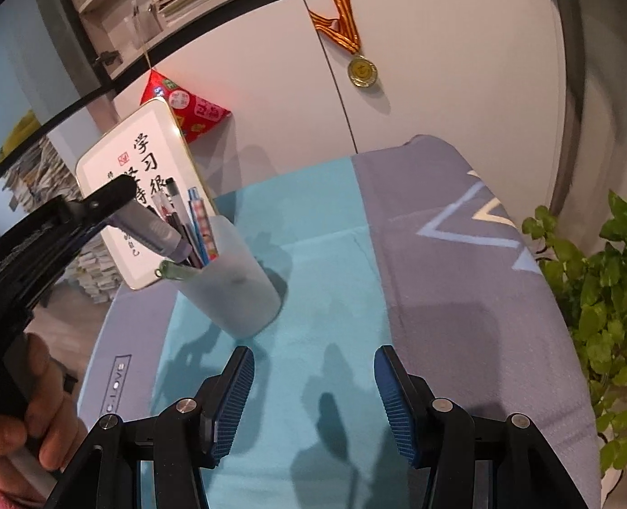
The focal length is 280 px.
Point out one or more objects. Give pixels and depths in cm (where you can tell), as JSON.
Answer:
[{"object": "cup", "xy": [234, 289], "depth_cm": 21.6}, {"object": "green plant", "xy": [620, 287]}]

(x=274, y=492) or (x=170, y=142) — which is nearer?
(x=274, y=492)

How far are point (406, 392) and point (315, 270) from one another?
8.20 inches

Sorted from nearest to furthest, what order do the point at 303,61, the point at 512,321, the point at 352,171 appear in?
the point at 512,321 → the point at 352,171 → the point at 303,61

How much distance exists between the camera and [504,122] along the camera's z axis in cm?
46.2

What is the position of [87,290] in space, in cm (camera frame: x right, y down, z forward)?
(-140.7, 18.5, 130.6)

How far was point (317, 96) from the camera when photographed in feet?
1.660

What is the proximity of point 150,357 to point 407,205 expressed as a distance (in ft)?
1.159

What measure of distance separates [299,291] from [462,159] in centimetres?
29.4

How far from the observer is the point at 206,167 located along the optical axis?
648 millimetres

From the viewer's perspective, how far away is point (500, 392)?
14.6 centimetres

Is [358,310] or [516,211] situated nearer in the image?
[358,310]

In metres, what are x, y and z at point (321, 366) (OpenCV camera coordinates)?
(0.006, 0.089, 0.211)

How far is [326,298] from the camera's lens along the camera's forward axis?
257 millimetres

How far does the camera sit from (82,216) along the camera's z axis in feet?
0.356

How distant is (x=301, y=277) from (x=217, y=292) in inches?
3.94

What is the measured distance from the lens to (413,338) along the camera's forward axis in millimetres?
202

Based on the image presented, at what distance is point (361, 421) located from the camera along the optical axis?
0.554 feet
